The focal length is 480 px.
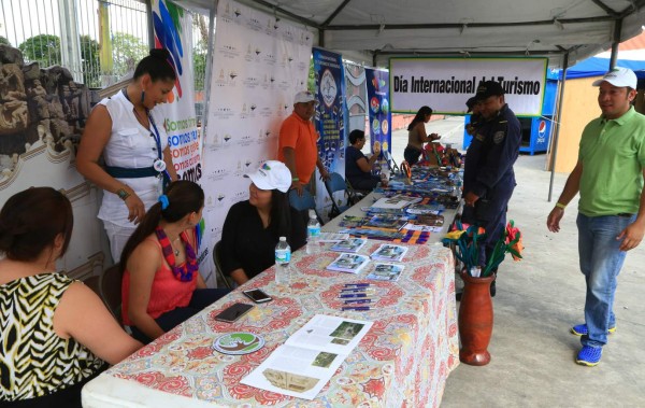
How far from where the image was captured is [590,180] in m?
2.70

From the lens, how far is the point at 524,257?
470cm

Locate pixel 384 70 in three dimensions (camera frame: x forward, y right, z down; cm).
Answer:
(870, 111, -240)

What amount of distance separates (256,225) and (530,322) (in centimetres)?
206

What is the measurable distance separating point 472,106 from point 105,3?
303 cm

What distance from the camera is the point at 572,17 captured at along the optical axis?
4469 mm

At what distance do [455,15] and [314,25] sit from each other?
1385mm

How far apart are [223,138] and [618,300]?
322 cm

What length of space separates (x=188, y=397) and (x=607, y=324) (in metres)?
2.59

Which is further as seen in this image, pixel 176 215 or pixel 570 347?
pixel 570 347

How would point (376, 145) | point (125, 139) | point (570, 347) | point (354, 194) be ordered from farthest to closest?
point (376, 145) > point (354, 194) > point (570, 347) > point (125, 139)

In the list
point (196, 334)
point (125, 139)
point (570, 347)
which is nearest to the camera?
point (196, 334)

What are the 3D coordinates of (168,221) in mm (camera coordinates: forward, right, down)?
(1961, -625, 70)

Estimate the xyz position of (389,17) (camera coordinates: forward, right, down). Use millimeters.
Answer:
(4766, 661, -1830)

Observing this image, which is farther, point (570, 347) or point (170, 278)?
point (570, 347)

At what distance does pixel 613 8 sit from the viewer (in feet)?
13.4

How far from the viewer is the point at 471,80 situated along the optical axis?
6.84 m

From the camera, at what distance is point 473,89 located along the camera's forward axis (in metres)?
6.88

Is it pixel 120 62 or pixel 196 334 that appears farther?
pixel 120 62

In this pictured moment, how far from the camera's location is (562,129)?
10.5 m

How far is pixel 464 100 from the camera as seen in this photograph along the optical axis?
23.0ft

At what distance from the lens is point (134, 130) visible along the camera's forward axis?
2.33 m

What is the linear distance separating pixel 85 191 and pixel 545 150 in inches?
529
